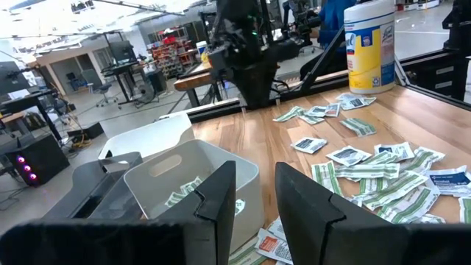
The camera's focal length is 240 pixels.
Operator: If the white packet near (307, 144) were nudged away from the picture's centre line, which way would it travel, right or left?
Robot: right
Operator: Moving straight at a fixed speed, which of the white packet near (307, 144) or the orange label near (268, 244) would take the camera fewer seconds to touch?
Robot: the orange label
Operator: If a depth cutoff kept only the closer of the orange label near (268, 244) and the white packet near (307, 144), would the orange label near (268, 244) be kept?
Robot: yes
